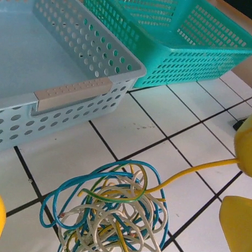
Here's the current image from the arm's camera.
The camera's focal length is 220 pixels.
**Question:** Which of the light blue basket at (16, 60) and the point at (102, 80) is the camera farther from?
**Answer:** light blue basket at (16, 60)

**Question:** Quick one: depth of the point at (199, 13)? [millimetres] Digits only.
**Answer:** 562

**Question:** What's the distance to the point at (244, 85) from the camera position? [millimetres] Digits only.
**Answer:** 589

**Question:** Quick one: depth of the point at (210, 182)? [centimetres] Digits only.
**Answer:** 31

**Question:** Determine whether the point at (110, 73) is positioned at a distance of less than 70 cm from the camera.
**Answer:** yep

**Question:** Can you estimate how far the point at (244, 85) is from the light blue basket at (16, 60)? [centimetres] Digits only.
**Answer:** 55

